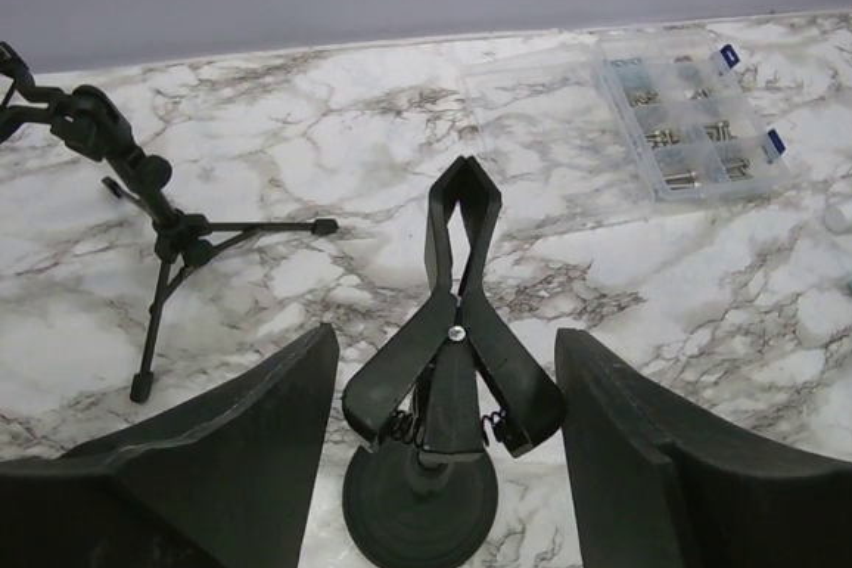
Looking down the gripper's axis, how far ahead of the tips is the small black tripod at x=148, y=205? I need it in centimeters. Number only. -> 19.3
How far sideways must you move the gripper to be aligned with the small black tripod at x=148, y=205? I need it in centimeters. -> left 20.8
